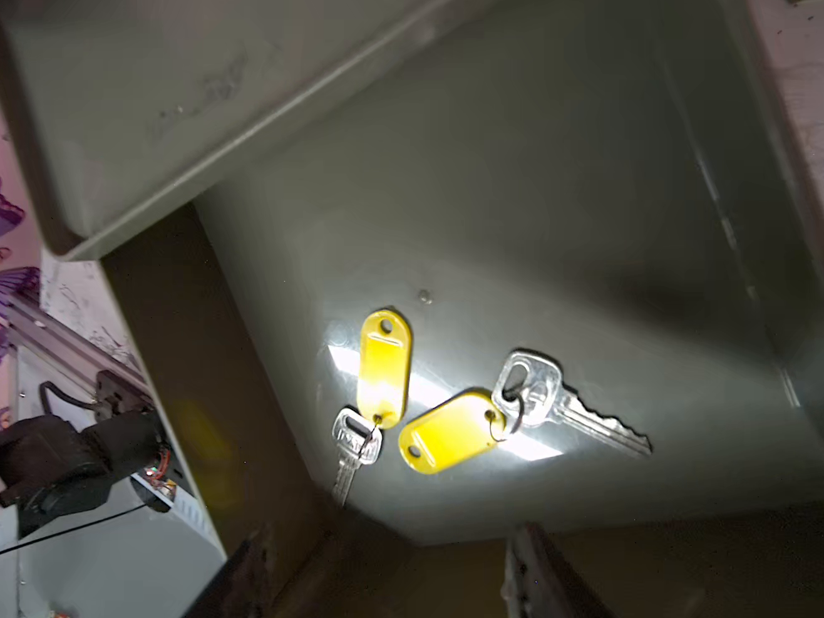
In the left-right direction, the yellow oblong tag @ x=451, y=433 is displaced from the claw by 2.2 cm right.
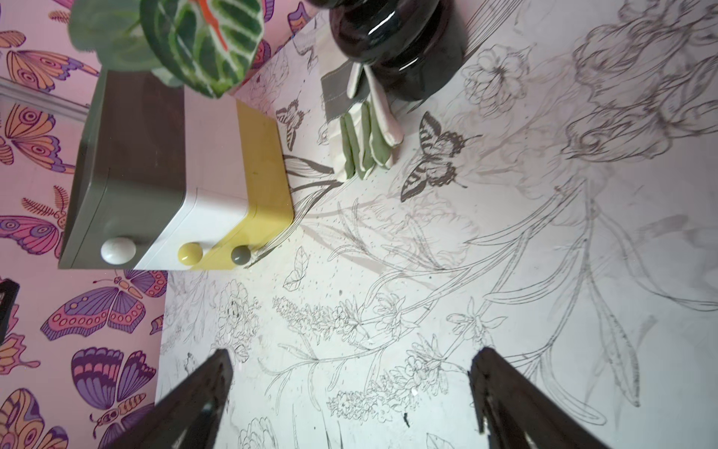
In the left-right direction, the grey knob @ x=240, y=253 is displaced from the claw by 17.4 cm left.
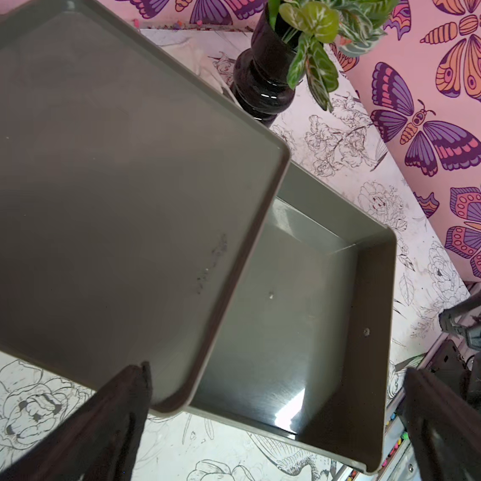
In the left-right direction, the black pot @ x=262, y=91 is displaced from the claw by 2.5 cm left.
